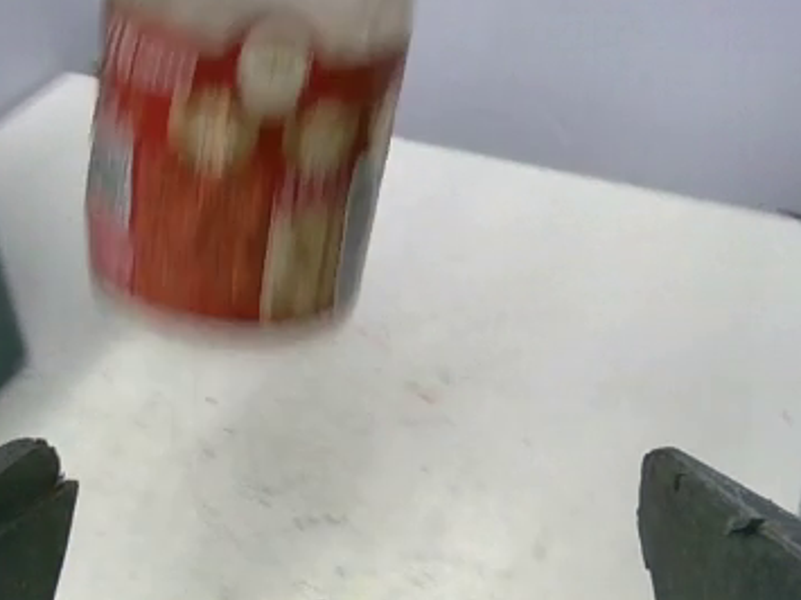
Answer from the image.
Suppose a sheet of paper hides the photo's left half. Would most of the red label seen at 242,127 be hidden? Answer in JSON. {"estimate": "yes"}
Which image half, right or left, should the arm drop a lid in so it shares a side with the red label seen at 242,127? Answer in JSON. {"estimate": "left"}
